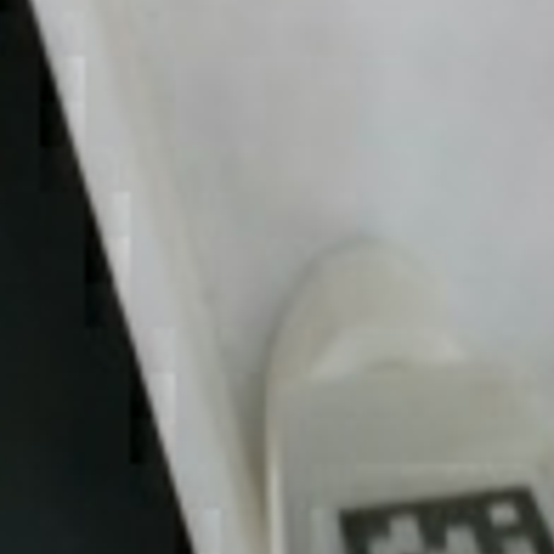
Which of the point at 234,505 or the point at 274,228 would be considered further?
the point at 274,228

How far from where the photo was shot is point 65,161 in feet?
0.469

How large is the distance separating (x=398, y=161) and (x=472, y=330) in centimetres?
2.1

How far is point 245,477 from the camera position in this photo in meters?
0.137

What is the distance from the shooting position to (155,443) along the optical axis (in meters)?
0.150

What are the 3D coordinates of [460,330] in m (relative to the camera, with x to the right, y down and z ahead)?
(0.031, 0.005, 0.147)

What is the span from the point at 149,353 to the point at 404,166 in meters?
0.048

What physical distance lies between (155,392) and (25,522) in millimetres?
45

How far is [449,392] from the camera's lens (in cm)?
10.1

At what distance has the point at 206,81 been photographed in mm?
140

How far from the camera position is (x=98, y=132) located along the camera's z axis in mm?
112

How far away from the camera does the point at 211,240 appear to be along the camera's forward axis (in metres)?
0.144

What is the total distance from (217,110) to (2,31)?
0.032m

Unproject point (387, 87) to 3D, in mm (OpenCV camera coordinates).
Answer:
(17, -17, 141)

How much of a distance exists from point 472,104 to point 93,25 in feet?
0.201

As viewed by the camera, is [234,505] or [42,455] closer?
[234,505]

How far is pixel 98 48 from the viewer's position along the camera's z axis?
4.38 inches

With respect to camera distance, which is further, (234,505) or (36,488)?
(36,488)

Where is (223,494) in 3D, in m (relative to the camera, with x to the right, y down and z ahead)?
(-0.007, 0.017, 0.121)

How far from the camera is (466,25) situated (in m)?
0.140

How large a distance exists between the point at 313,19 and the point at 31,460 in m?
0.061
